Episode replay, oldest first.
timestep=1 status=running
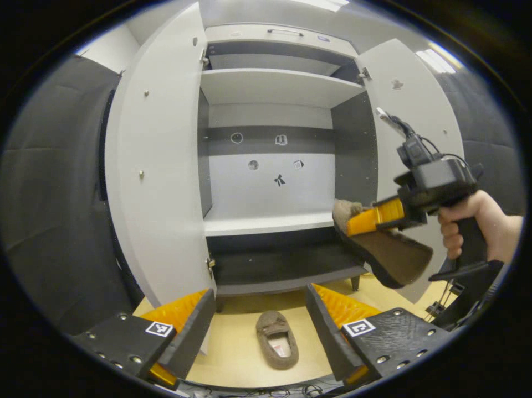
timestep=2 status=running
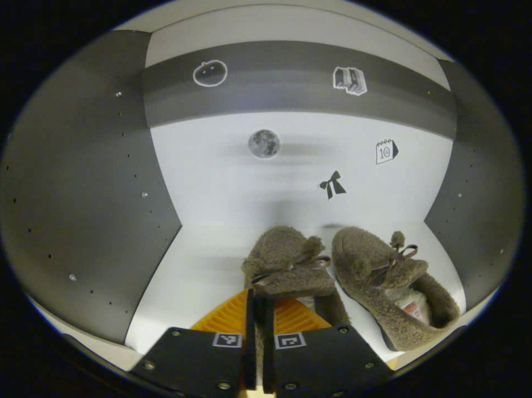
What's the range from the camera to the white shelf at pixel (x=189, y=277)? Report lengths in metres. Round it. 0.19 m
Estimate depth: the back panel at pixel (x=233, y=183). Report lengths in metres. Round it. 0.23 m
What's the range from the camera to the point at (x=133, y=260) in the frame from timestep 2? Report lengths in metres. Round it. 0.15 m
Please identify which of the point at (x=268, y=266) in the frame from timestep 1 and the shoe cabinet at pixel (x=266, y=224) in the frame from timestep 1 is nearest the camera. the shoe cabinet at pixel (x=266, y=224) in the frame from timestep 1
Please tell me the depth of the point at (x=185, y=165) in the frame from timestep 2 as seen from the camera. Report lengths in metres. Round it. 0.22 m
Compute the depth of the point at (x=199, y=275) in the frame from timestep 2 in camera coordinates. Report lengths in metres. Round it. 0.19 m
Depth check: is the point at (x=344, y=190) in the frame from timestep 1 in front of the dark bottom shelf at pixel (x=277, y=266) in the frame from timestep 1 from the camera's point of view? no
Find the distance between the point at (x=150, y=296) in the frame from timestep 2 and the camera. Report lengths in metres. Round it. 0.15 m
